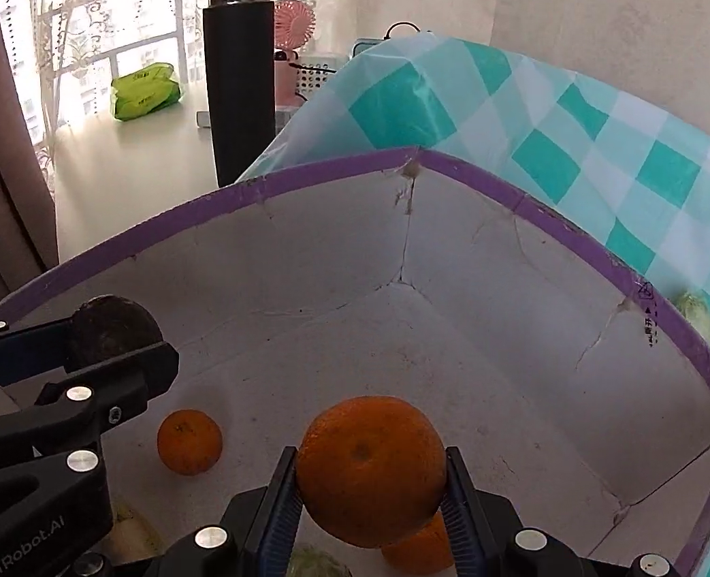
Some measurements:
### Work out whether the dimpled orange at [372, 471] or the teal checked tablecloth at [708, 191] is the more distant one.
The teal checked tablecloth

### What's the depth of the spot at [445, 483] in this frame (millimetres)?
97 millimetres

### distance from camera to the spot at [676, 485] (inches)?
5.6 inches

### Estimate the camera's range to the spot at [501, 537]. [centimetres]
7.1 centimetres

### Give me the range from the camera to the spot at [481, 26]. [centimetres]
62.0 centimetres

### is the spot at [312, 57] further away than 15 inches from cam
Yes

